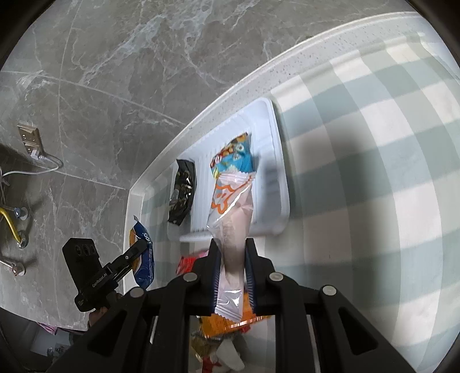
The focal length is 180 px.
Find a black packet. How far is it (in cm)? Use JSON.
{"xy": [182, 192], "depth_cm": 34.6}
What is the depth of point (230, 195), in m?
0.123
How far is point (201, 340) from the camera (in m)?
0.200
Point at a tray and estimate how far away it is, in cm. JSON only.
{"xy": [280, 172], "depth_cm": 18.3}
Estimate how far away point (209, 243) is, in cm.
29.1
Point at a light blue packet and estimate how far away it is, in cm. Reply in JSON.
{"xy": [234, 158], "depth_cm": 22.8}
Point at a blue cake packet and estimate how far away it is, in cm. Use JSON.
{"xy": [144, 258], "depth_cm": 23.1}
